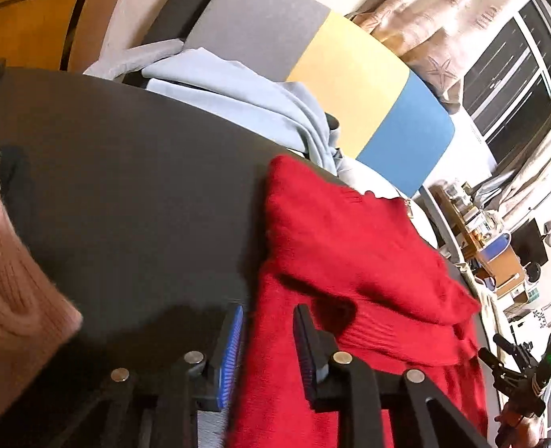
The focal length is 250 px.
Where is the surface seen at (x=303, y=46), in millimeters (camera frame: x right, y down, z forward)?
(98, -591, 650)

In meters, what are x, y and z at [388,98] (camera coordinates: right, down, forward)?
(0.421, -0.473, 0.759)

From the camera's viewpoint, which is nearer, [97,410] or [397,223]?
[97,410]

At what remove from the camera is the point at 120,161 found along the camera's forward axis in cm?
18.8

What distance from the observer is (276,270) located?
176 millimetres

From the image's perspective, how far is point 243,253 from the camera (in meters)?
0.196

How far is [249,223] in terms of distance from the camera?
222 millimetres

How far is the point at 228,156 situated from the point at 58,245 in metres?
0.204

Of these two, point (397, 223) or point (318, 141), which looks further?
point (318, 141)

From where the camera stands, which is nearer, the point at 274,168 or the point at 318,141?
the point at 274,168

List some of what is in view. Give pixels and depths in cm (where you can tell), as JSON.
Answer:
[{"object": "red sweater", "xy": [352, 254]}, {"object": "dark table", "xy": [133, 190], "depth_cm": 17.7}]

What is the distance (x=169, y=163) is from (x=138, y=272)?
0.120m

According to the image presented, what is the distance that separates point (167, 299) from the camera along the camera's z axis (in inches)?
5.48

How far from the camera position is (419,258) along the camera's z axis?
323 millimetres

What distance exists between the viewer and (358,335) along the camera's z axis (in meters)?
0.166

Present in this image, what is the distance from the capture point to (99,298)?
11.4 cm

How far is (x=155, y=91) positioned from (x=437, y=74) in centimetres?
101.3

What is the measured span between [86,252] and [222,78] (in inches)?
22.10
